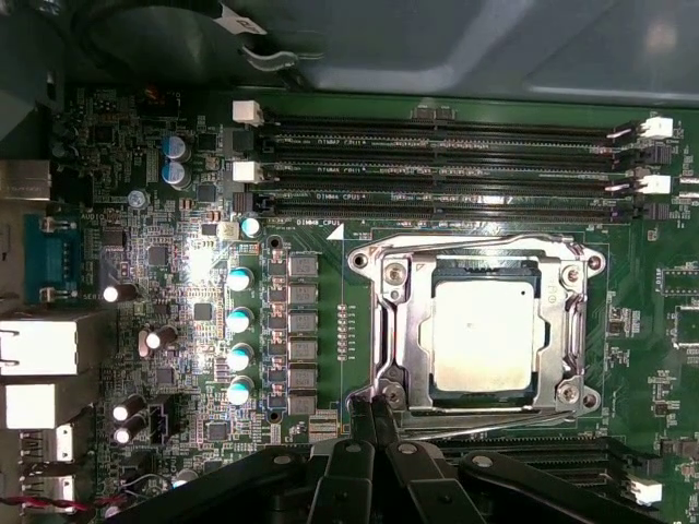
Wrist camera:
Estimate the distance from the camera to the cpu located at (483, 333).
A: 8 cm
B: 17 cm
B

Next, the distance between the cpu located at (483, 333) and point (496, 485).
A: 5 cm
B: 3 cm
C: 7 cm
C

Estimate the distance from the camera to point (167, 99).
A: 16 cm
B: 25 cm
A

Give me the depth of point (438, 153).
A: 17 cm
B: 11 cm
A

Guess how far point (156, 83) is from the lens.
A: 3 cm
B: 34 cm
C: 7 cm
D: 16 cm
D

